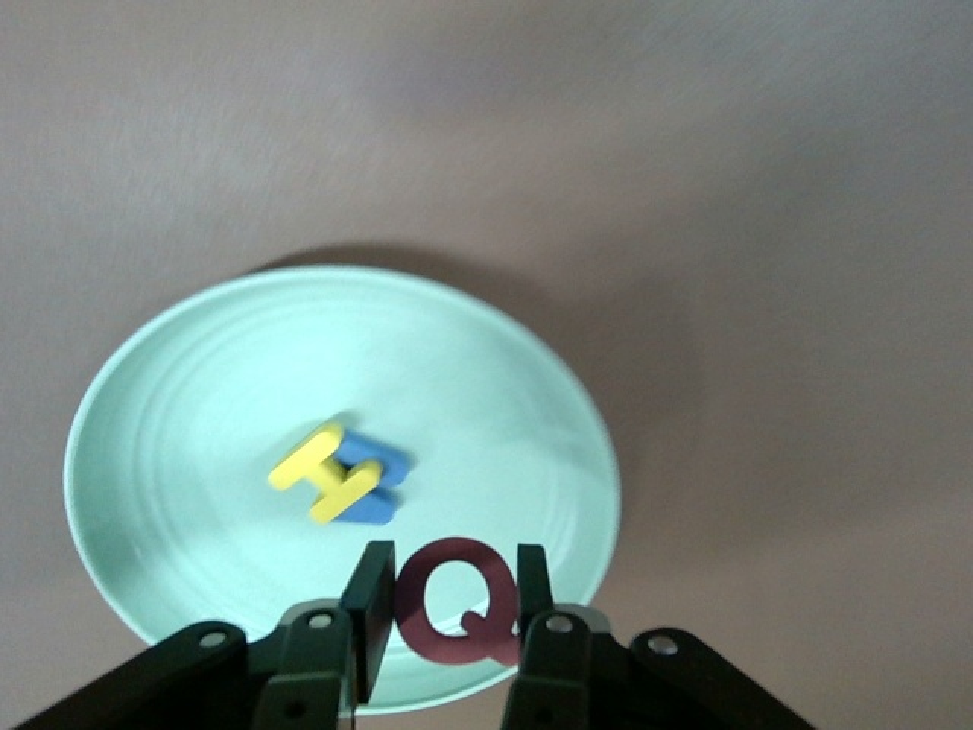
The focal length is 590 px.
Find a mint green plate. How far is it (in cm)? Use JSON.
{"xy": [187, 417], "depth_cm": 21.7}
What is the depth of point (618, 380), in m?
0.230
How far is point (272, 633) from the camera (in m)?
0.122
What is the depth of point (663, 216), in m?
0.206
